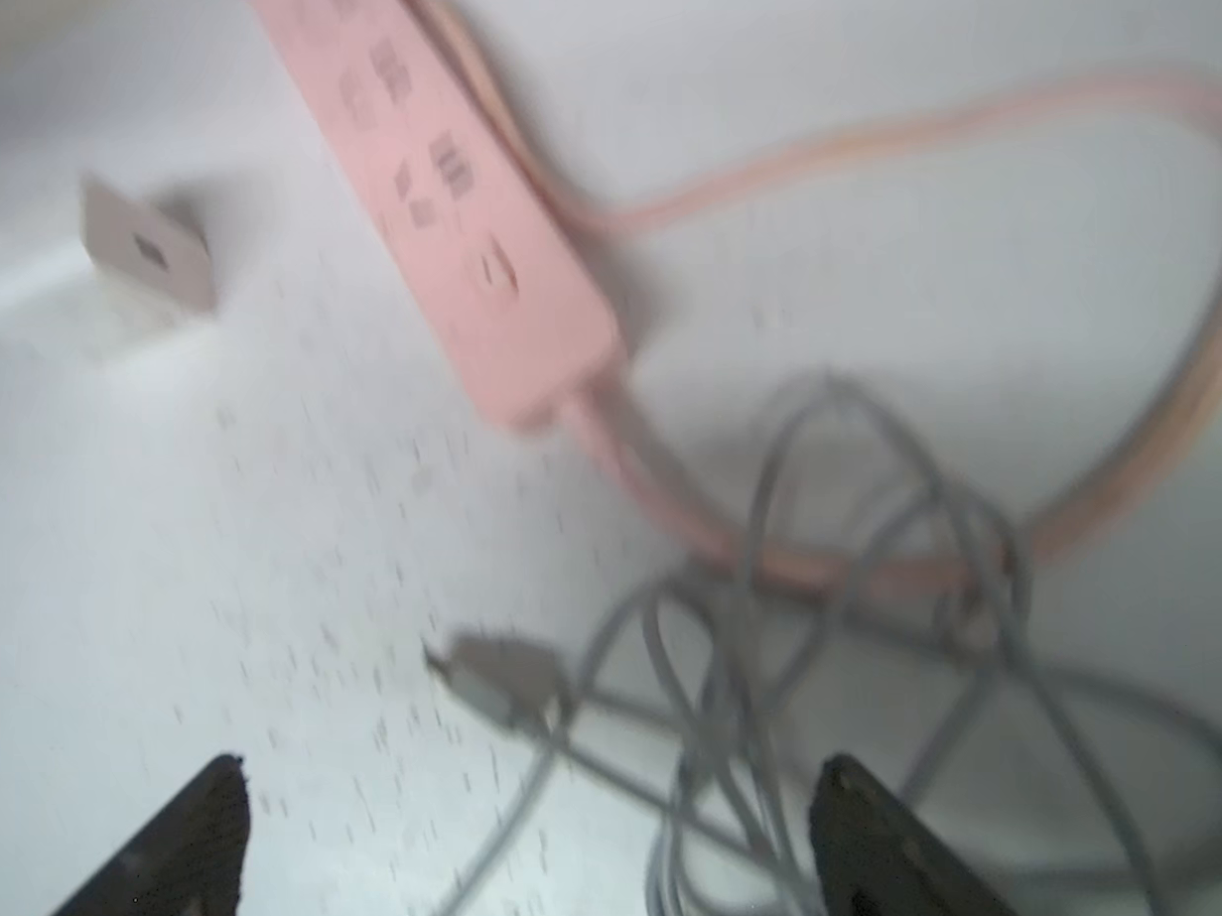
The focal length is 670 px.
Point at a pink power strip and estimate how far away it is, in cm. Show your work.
Pixel: (506, 293)
Endpoints: (352, 184), (473, 105)
Size in the image = √((473 - 352)² + (184 - 105)²) = 145 px
True size ≈ 4.4 cm
Distance from the camera = focal length × true size / size in the image = 670 × 4.4 / 145 = 20.3 cm
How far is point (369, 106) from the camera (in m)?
0.21
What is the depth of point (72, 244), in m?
0.20
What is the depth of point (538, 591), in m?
0.19
